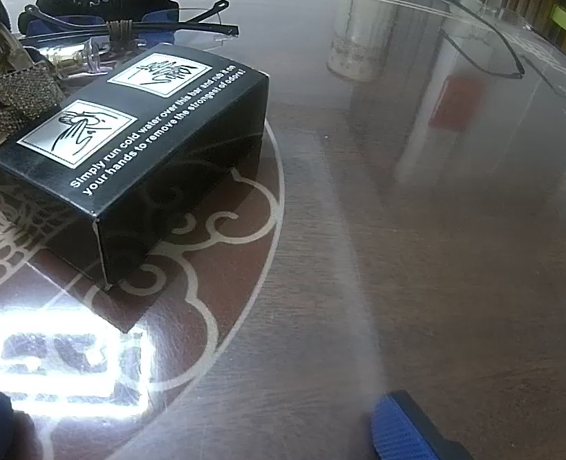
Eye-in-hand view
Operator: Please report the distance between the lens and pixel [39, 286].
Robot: 135 millimetres, roughly.
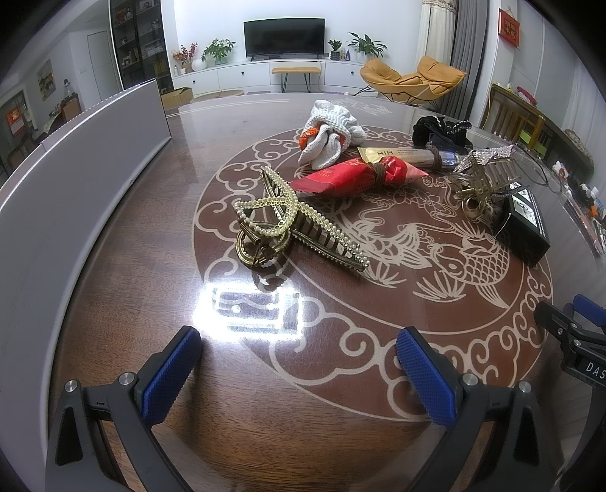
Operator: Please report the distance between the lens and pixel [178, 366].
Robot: 85 millimetres, roughly.
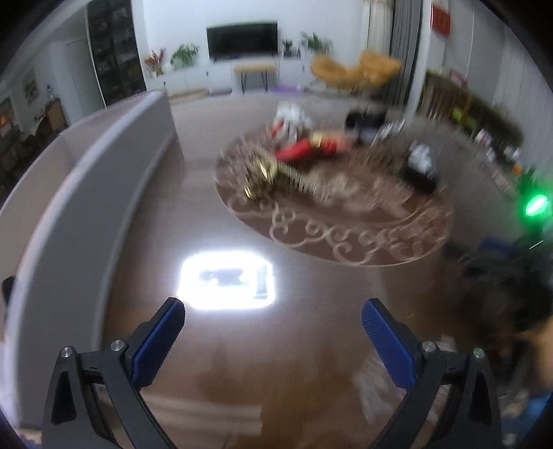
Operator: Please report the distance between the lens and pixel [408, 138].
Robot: 357 millimetres, roughly.
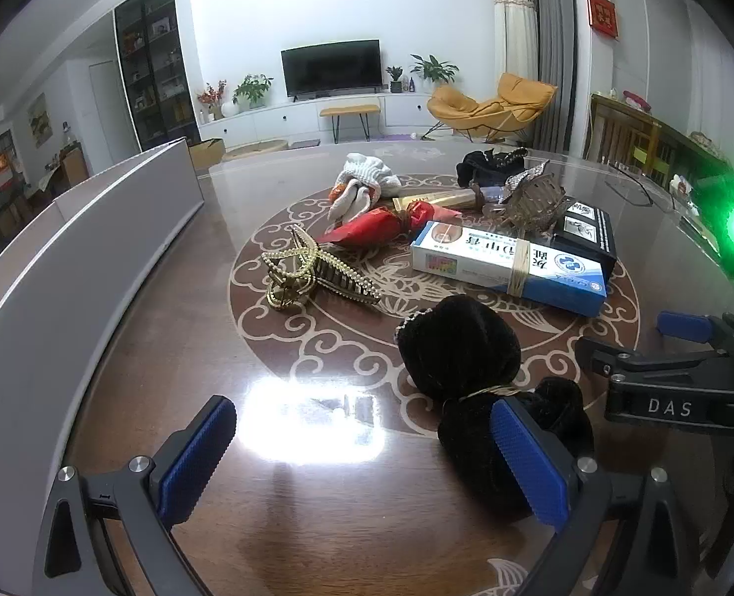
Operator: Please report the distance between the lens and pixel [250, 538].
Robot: 92 millimetres, roughly.
